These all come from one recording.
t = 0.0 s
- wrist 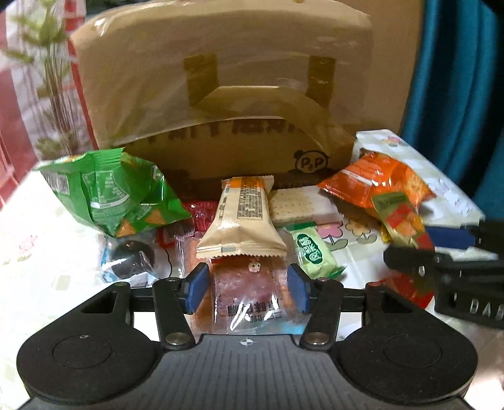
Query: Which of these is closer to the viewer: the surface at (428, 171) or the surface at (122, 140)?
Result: the surface at (122, 140)
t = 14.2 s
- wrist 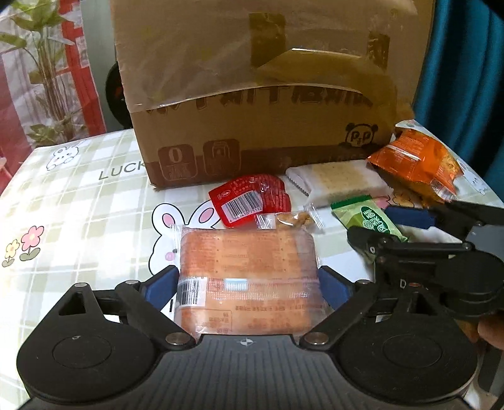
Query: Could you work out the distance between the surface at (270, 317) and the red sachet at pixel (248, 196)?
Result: 5.1 in
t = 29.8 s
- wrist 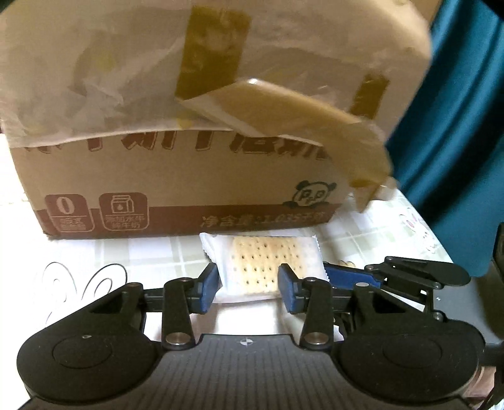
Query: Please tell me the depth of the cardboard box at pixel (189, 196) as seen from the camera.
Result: 5.5 in
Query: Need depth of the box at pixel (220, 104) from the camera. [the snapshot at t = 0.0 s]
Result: 8.4 in
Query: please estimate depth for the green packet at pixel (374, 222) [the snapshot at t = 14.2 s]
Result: 7.8 in
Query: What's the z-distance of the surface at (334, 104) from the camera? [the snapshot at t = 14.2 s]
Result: 8.1 in
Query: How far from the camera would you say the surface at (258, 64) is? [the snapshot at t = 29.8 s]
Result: 3.4 in
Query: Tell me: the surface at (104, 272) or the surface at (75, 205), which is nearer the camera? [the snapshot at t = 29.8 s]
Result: the surface at (75, 205)
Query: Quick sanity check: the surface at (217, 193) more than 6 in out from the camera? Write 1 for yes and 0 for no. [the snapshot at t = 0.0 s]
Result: 1
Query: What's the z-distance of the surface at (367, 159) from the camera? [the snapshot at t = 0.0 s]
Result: 10.5 in
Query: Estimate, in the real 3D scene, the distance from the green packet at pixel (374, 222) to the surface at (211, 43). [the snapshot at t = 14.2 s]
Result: 8.2 in
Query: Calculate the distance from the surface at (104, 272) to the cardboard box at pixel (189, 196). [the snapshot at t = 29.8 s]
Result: 3.1 in
